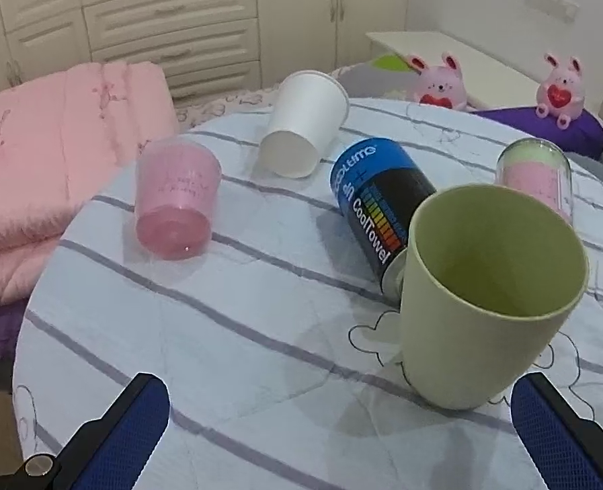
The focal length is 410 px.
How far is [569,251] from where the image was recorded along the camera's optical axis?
152 millimetres

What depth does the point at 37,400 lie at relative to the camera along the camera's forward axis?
0.676 feet

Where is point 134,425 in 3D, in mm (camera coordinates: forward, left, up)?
(89, 42, -44)

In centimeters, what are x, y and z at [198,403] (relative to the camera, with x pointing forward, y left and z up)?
(20.8, 5.7, -8.5)

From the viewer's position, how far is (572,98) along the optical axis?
0.721 metres

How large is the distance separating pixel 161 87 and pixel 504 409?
1.304 meters

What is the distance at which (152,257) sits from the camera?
0.291m

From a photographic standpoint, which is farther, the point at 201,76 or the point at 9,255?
the point at 201,76

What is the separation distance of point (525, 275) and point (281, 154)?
8.81 inches

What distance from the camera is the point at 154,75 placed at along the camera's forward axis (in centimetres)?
125.9

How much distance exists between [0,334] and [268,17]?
1.672m

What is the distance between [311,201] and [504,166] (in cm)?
15.5

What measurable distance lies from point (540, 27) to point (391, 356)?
143.0 cm

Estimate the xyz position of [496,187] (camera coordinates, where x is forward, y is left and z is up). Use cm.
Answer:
(17.5, -8.9, 2.7)

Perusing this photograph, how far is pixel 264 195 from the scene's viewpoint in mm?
340

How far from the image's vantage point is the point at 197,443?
191mm

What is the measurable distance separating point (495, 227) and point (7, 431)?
24.54 inches

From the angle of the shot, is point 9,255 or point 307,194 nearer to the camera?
point 307,194

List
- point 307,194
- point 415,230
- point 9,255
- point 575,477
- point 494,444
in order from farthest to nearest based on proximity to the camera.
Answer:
point 9,255 > point 307,194 > point 494,444 > point 415,230 > point 575,477

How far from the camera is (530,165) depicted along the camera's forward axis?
0.857 ft

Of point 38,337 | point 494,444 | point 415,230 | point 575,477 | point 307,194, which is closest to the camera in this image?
point 575,477

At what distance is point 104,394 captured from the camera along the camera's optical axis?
0.691 feet

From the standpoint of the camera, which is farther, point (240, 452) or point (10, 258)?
point (10, 258)
